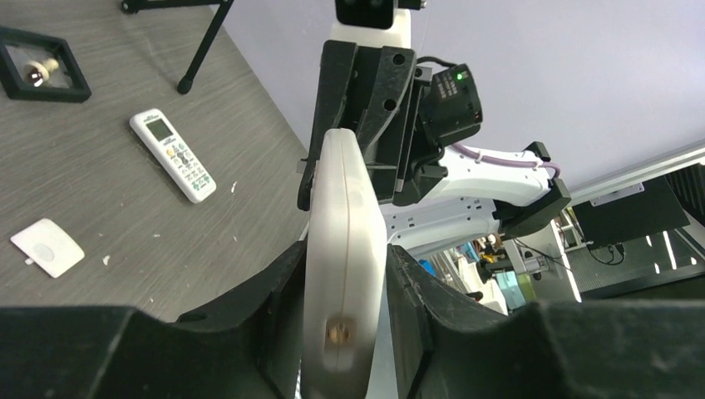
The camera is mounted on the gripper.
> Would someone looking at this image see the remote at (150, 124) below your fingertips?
no
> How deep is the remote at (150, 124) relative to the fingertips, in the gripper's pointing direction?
~287 millimetres
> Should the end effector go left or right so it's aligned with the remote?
left
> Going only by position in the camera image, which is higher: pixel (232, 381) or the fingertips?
the fingertips
